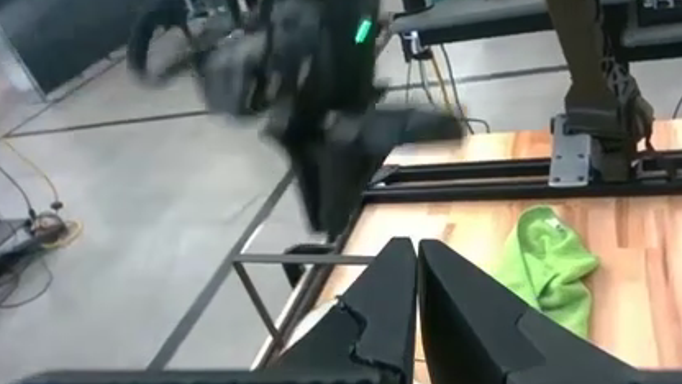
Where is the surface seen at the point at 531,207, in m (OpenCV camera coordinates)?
(0.246, 0.020, 0.674)

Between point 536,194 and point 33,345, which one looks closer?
point 536,194

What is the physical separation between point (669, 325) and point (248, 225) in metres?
2.011

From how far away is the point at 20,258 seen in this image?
271.2cm

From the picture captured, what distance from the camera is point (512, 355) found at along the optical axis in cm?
6.1

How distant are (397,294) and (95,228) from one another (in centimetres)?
296.8

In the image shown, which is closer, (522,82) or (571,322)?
(571,322)

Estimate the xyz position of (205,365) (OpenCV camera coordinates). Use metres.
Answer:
(-0.437, 0.560, 1.768)

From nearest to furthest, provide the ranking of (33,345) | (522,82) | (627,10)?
1. (627,10)
2. (33,345)
3. (522,82)

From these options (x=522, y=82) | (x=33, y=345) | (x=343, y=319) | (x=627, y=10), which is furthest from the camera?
(x=522, y=82)

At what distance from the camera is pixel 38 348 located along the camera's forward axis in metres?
2.107

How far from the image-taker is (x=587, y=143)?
67.2 centimetres

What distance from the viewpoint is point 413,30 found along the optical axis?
40.70 inches

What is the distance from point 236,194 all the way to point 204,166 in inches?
19.01

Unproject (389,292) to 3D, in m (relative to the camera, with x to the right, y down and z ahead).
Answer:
(0.007, 0.015, 0.079)

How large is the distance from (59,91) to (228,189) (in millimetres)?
3020

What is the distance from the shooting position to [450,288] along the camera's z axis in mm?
80

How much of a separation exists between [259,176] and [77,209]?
1.089 metres

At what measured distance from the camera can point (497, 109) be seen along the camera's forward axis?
8.317 feet

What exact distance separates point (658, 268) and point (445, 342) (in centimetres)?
59.8

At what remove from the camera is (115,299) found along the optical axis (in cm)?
222.5

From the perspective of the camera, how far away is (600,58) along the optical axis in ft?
1.785
